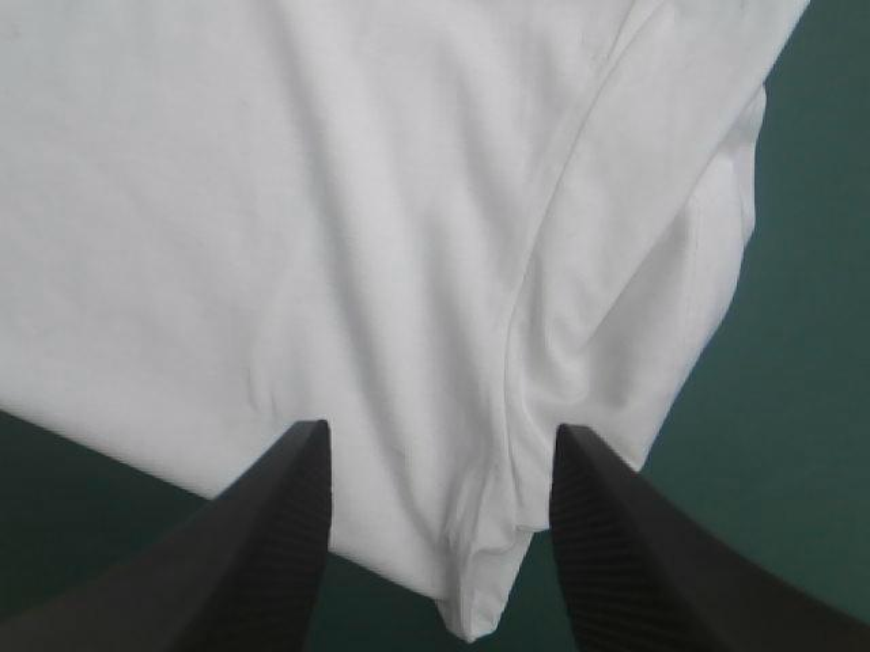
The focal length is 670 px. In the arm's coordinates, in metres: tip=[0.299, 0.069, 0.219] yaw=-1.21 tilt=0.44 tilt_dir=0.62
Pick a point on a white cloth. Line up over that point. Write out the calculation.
White cloth: pixel (445, 230)
Spot straight below the gripper: (476, 400)
Error right in the picture ≈ -0.013 m
Error up in the picture ≈ 0.066 m
Picture right, in the arm's axes = (cos(yaw), sin(yaw)) = (cos(-1.21), sin(-1.21)) = (0.353, -0.936)
Picture up, in the arm's axes = (-sin(yaw), cos(yaw)) = (0.936, 0.353)
Move = error right × picture right + error up × picture up = -0.013 × (0.353, -0.936) + 0.066 × (0.936, 0.353) = (0.057, 0.035) m
Goal = tip + move = (0.299, 0.069) + (0.057, 0.035) = (0.356, 0.104) m
Distance to move = √(0.057² + 0.035²) = 0.067 m
Lined up before the move (within 0.02 m)? 0.067 ≥ 0.02, so no
